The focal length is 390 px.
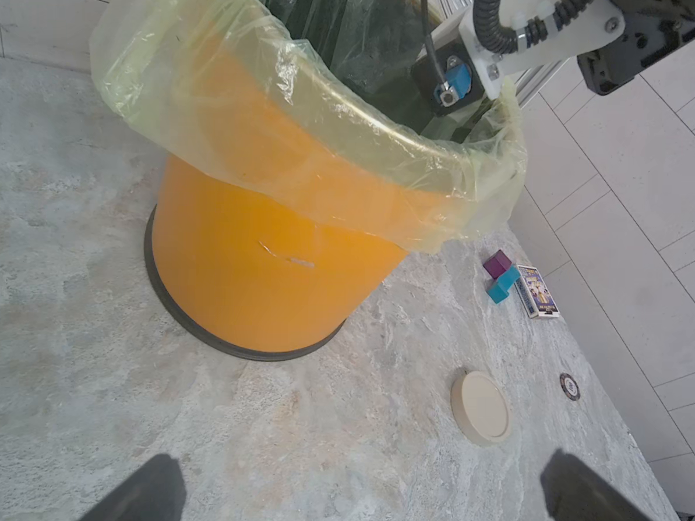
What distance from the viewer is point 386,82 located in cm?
35.5

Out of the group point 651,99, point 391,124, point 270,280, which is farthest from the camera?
point 651,99

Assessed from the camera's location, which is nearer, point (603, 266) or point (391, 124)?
point (391, 124)

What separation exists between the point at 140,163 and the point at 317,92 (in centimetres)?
32.0

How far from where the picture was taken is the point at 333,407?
39.1cm

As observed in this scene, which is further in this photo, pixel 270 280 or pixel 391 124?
pixel 270 280

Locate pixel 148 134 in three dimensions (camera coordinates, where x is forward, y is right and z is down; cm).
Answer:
(22.2, -11.1, -6.6)

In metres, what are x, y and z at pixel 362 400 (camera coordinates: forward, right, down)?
(0.411, 0.017, 0.135)

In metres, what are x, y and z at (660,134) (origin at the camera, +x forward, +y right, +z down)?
(0.594, 0.504, -0.190)

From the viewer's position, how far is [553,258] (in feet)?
2.450

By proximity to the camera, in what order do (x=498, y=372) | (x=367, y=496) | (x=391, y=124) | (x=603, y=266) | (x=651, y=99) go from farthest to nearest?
1. (x=603, y=266)
2. (x=651, y=99)
3. (x=498, y=372)
4. (x=367, y=496)
5. (x=391, y=124)

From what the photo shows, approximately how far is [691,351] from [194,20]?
0.768 m

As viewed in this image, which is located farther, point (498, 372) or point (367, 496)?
point (498, 372)

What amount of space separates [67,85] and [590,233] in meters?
0.799

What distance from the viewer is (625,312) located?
654 millimetres

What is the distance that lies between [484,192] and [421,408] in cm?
29.2

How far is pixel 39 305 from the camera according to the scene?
31.9cm

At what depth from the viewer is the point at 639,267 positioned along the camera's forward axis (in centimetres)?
63.1

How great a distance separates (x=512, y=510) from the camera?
431 mm

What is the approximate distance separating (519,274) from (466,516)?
0.355 meters

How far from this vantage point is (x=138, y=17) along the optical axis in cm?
20.7

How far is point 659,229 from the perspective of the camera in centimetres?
60.5

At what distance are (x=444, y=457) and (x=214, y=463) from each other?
0.237 m
